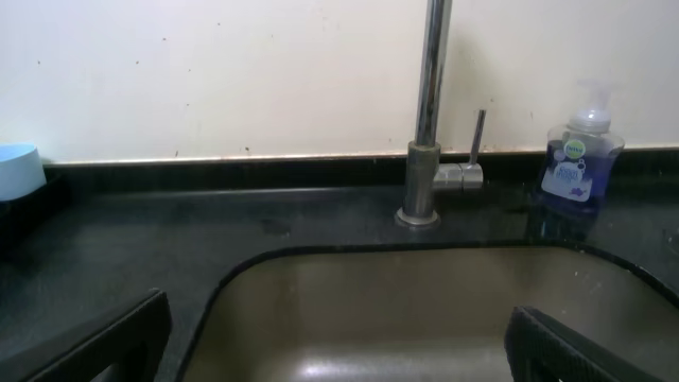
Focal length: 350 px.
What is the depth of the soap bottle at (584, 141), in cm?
41.1
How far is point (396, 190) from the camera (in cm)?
48.4
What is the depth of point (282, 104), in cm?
46.1
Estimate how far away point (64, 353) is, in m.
0.065
